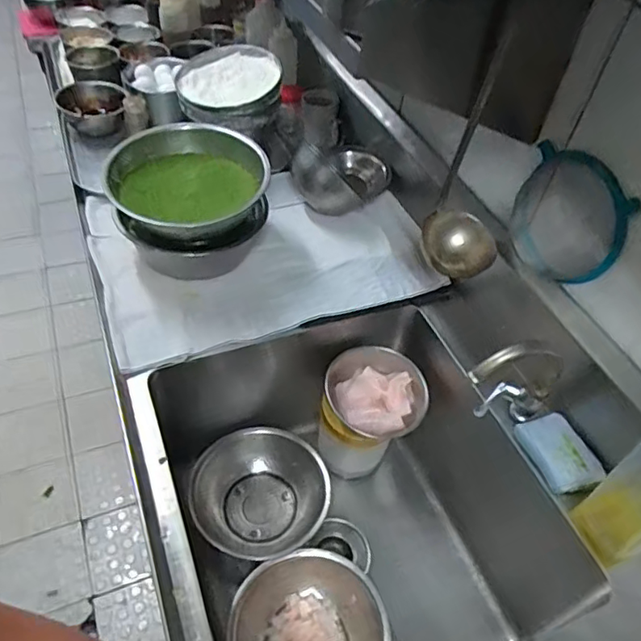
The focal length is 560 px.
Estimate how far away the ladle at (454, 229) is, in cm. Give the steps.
Edges: (501, 36), (486, 270)
Actual span ~ 34.0 cm
Apparent span = sqrt((501 - 486)**2 + (270 - 36)**2) = 234 px
Distance = focal length * actual span / apparent span = 560 * 34.0 / 234 = 81.4 cm
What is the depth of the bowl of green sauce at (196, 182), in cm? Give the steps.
Edges: (102, 180), (270, 180)
Actual span ~ 29.0 cm
Apparent span = 270 - 102 = 168 px
Distance = focal length * actual span / apparent span = 560 * 29.0 / 168 = 96.7 cm
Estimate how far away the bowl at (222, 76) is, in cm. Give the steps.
Edges: (175, 82), (282, 78)
Actual span ~ 23.2 cm
Apparent span = sqrt((282 - 175)**2 + (82 - 78)**2) = 107 px
Distance = focal length * actual span / apparent span = 560 * 23.2 / 107 = 121.4 cm
